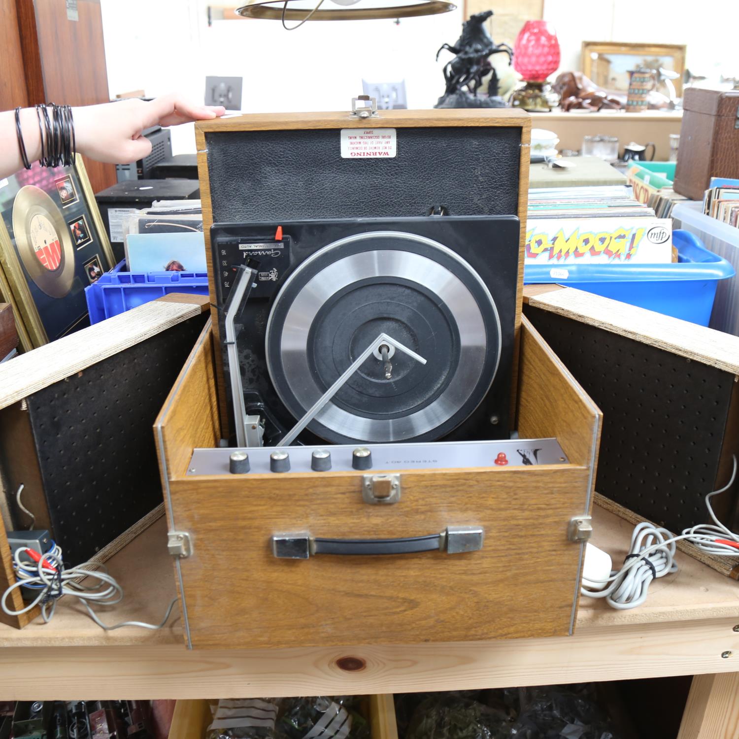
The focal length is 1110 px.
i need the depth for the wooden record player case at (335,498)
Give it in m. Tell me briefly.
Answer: Close to 1.23 m.
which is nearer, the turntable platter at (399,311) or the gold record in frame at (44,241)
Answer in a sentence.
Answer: The turntable platter is closer to the camera.
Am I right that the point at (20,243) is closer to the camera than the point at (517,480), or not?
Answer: No
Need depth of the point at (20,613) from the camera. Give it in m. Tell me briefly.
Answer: 1.32 m.
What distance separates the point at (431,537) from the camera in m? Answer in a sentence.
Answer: That's 1.24 m.
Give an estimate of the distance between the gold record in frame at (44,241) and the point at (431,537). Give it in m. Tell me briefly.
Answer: About 0.87 m apart.
